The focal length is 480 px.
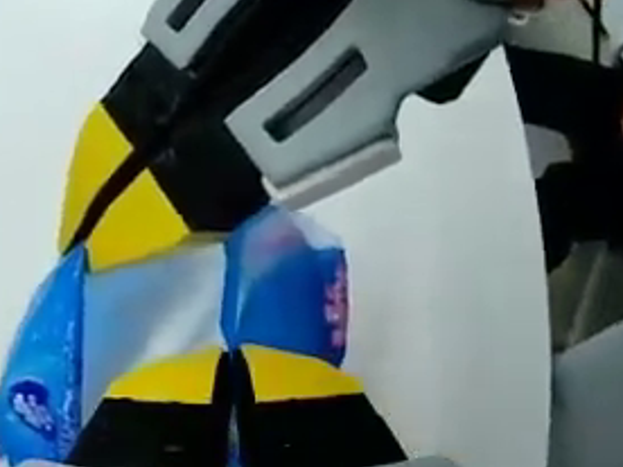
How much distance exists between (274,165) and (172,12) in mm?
52

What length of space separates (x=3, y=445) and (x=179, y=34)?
12.7 centimetres

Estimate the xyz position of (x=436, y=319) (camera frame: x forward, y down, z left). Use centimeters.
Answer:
(33.2, 6.3, -9.0)

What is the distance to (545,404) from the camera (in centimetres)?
29.7

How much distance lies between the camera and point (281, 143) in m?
0.10

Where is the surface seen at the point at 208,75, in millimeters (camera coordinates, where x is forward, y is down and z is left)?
(113, -39, 25)

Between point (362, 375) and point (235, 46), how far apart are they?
0.802 feet

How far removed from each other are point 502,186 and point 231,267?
34.9 cm

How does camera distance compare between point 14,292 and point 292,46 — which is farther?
point 14,292

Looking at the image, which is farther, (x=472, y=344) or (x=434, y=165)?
(x=434, y=165)

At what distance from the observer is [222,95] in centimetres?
11.8

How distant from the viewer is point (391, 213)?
38.4 cm

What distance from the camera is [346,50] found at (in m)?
0.10

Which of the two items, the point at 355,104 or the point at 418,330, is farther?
the point at 418,330

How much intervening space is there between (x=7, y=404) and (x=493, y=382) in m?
0.29

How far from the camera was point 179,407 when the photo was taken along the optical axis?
83 mm

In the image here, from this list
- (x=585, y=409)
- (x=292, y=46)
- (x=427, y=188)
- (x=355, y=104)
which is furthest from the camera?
(x=427, y=188)

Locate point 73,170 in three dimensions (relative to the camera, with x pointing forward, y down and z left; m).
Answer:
(0.122, -0.016, 0.067)

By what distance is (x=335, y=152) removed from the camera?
0.10 meters

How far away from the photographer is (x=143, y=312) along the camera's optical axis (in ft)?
0.40

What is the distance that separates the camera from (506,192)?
0.41 metres

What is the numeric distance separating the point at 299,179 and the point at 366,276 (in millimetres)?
252

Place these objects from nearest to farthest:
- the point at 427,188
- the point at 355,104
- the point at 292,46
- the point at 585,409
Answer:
1. the point at 355,104
2. the point at 292,46
3. the point at 585,409
4. the point at 427,188
